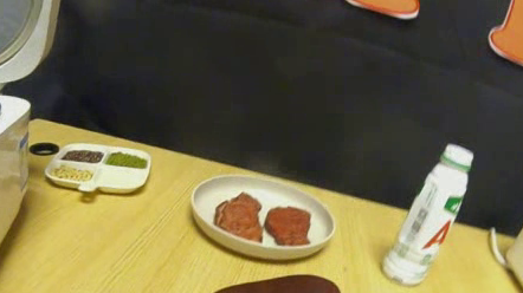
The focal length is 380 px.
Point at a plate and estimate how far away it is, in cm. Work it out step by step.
Pixel: (217, 189)
Opposite edges: (191, 194), (329, 240)
Apparent size = √((329 - 191)² + (240 - 194)²) = 145 px
True size ≈ 22.5 cm
Distance from the camera = focal length · true size / apparent size = 380 · 22.5 / 145 = 59.0 cm
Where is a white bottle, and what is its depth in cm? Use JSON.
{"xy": [438, 201], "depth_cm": 42.4}
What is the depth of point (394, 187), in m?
0.81
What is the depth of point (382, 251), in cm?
55.5
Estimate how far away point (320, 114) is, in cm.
78.3
